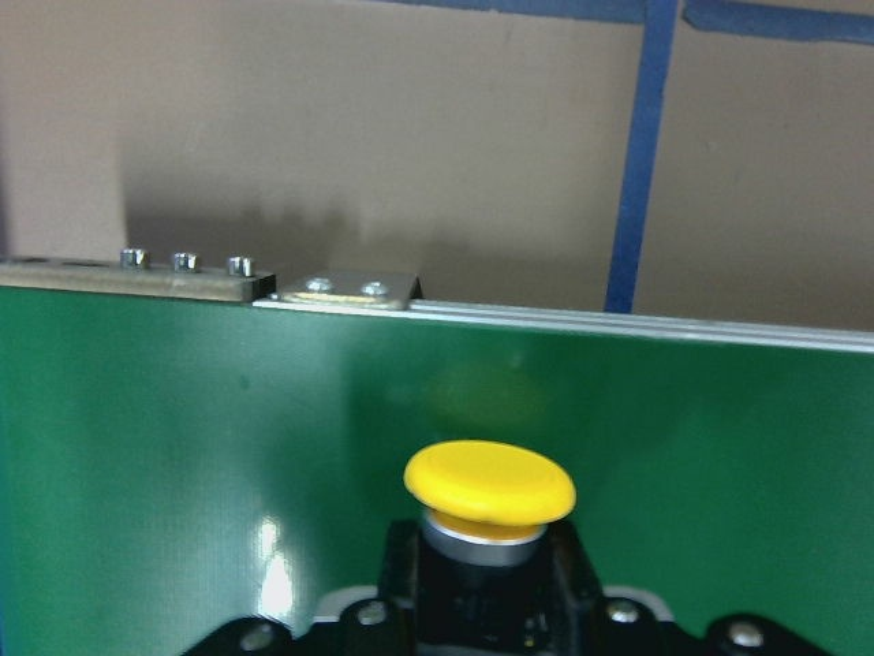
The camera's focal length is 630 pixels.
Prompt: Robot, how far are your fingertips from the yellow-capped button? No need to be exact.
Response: ~3 centimetres

